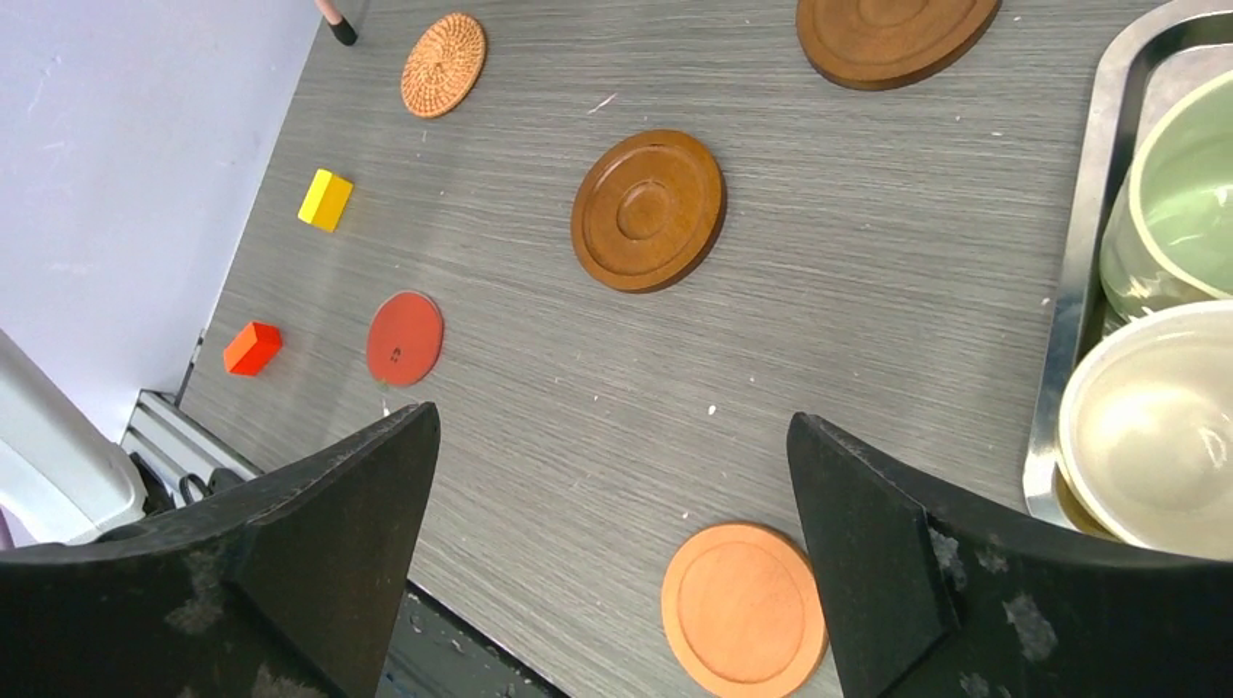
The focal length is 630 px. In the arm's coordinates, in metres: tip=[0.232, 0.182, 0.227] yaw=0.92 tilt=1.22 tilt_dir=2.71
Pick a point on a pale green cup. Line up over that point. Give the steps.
Pale green cup: at (1185, 189)
Going straight down, the gripper lands at: (825, 482)
Gap right in the image ≈ 0.161 m
Gap up in the image ≈ 0.110 m
Image right, in the arm's axes = (cos(yaw), sin(yaw)) = (cos(0.92), sin(0.92)) = (0.606, 0.796)
Image up, in the arm's axes = (-sin(yaw), cos(yaw)) = (-0.796, 0.606)
Move = gap right × image right + gap up × image up = 0.161 × (0.606, 0.796) + 0.110 × (-0.796, 0.606) = (0.010, 0.195) m
Target = tip + move = (0.232, 0.182) + (0.010, 0.195) = (0.242, 0.377) m
Length of the move = √(0.010² + 0.195²) = 0.195 m
Already lined up (within 0.02 m)? 0.195 ≥ 0.02, so no
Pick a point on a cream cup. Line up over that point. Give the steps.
Cream cup: at (1156, 429)
Going straight down, the gripper lands at: (825, 482)
Gap right in the image ≈ 0.138 m
Gap up in the image ≈ 0.016 m
Image right, in the arm's axes = (cos(yaw), sin(yaw)) = (cos(0.92), sin(0.92)) = (0.606, 0.796)
Image up, in the arm's axes = (-sin(yaw), cos(yaw)) = (-0.796, 0.606)
Move = gap right × image right + gap up × image up = 0.138 × (0.606, 0.796) + 0.016 × (-0.796, 0.606) = (0.071, 0.120) m
Target = tip + move = (0.232, 0.182) + (0.071, 0.120) = (0.303, 0.302) m
Length of the move = √(0.071² + 0.120²) = 0.139 m
Already lined up (within 0.02 m)? 0.139 ≥ 0.02, so no
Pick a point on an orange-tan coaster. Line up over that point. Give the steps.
Orange-tan coaster: at (743, 607)
Going straight down, the gripper lands at: (825, 482)
Gap right in the image ≈ -0.046 m
Gap up in the image ≈ -0.063 m
Image right, in the arm's axes = (cos(yaw), sin(yaw)) = (cos(0.92), sin(0.92)) = (0.606, 0.796)
Image up, in the arm's axes = (-sin(yaw), cos(yaw)) = (-0.796, 0.606)
Move = gap right × image right + gap up × image up = -0.046 × (0.606, 0.796) + (-0.063) × (-0.796, 0.606) = (0.022, -0.075) m
Target = tip + move = (0.232, 0.182) + (0.022, -0.075) = (0.254, 0.107) m
Length of the move = √(0.022² + (-0.075)²) = 0.078 m
Already lined up (within 0.02 m)? 0.078 ≥ 0.02, so no
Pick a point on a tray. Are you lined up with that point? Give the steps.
Tray: at (1083, 291)
Going straight down, the gripper lands at: (825, 482)
Gap right in the image ≈ 0.123 m
Gap up in the image ≈ 0.078 m
Image right, in the arm's axes = (cos(yaw), sin(yaw)) = (cos(0.92), sin(0.92)) = (0.606, 0.796)
Image up, in the arm's axes = (-sin(yaw), cos(yaw)) = (-0.796, 0.606)
Move = gap right × image right + gap up × image up = 0.123 × (0.606, 0.796) + 0.078 × (-0.796, 0.606) = (0.012, 0.145) m
Target = tip + move = (0.232, 0.182) + (0.012, 0.145) = (0.244, 0.327) m
Length of the move = √(0.012² + 0.145²) = 0.145 m
Lined up (within 0.02 m)? 0.145 ≥ 0.02, so no
